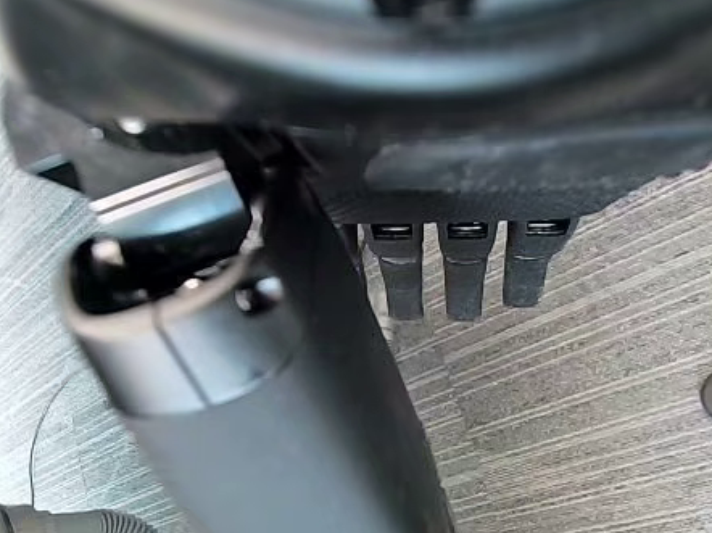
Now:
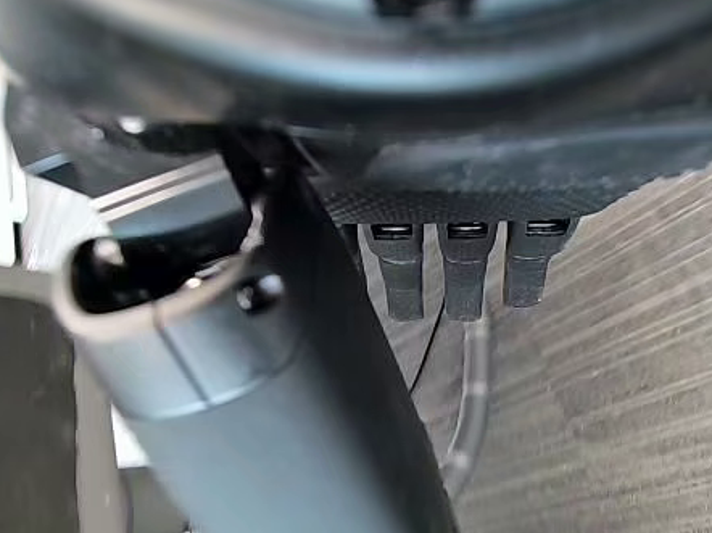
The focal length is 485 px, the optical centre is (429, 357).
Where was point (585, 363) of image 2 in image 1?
[486, 372]
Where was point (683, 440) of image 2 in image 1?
[576, 452]
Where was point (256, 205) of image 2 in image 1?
on the gripper
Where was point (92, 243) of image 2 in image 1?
on the gripper
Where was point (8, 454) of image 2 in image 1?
out of view
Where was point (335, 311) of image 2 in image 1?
on the gripper
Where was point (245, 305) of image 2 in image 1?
on the gripper
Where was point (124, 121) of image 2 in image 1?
on the gripper
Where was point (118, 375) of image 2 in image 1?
on the gripper
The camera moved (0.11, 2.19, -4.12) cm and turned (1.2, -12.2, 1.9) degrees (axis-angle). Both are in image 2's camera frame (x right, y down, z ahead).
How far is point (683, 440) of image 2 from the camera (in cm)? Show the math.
In image 1: (576, 452)
Lens distortion: small
Corrected for the turn = (576, 452) rotated by (-1.2, 12.2, -1.9) degrees = (703, 465)
Disparity in y = 465 - 440 = 25 px
Pixels from centre = 465 - 357 = 108 px
Depth = (focal length * move down - pixels from centre * move ahead) / disparity = (485 * 2.19 - 108 * (-4.12)) / 25 = (1062.15 - (-444.96)) / 25 = 1507.11 / 25 = 60.3 cm
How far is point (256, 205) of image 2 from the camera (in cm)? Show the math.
In image 1: it moves with the camera, so can't triangulate
Depth by eye: about 5.1 cm
